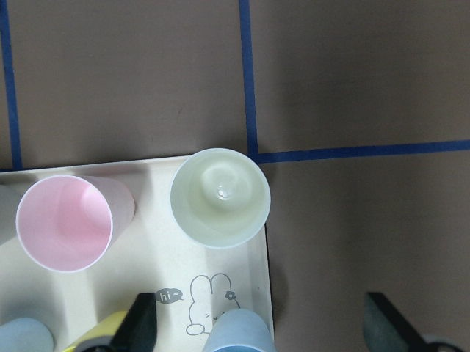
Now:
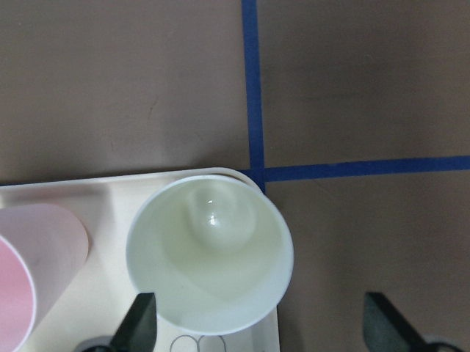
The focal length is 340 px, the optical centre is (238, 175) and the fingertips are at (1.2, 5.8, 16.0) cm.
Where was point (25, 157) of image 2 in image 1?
[92, 145]
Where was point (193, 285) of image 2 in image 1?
[207, 227]
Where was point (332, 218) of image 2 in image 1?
[307, 190]
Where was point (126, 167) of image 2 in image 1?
[161, 153]
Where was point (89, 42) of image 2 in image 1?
[137, 67]
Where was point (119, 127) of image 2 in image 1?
[157, 125]
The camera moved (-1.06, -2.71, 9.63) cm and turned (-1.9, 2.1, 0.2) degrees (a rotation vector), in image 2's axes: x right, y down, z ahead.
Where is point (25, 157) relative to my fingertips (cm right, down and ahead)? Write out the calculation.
In image 1: (92, 145)
Lens distortion: small
With the camera's turn undone = (92, 145) rotated by (1.9, -2.1, -0.2) degrees = (76, 134)
Disparity in x = 76 - 25 = 51 px
Pixels from centre = 76 - 238 = -162 px
Depth = (focal length × move right - pixels from centre × move ahead) / disparity = (340 × (-1.06) - (-162) × 9.63) / 51 = (-360.4 - (-1560.06)) / 51 = 1199.66 / 51 = 23.5 cm
Right of the camera = (x - centre x) × depth / focal length = (25 - 238) × 23.5 / 340 = -14.7 cm
Down from the camera = (y - centre y) × depth / focal length = (157 - 175) × 23.5 / 340 = -1.2 cm
Offset = (right, down, depth) - fingertips = (-14.7, -1.2, 23.5) - (1.2, 5.8, 16.0) = (-15.9, -7.0, 7.5) cm
Would the fingertips close on that exact spot? no
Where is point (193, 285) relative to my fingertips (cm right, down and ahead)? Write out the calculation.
In image 1: (207, 227)
Lens distortion: small
With the camera's turn undone = (207, 227) rotated by (1.9, -2.1, -0.2) degrees = (195, 216)
Disparity in y = 216 - 285 = -69 px
Pixels from centre = 216 - 175 = 41 px
Depth = (focal length × move down - pixels from centre × move ahead) / disparity = (340 × (-2.71) - 41 × 9.63) / (-69) = (-921.4 - 394.83) / (-69) = -1316.23 / (-69) = 19.1 cm
Right of the camera = (x - centre x) × depth / focal length = (193 - 238) × 19.1 / 340 = -2.5 cm
Down from the camera = (y - centre y) × depth / focal length = (285 - 175) × 19.1 / 340 = 6.2 cm
Offset = (right, down, depth) - fingertips = (-2.5, 6.2, 19.1) - (1.2, 5.8, 16.0) = (-3.7, 0.4, 3.1) cm
Would the fingertips close on that exact spot? no
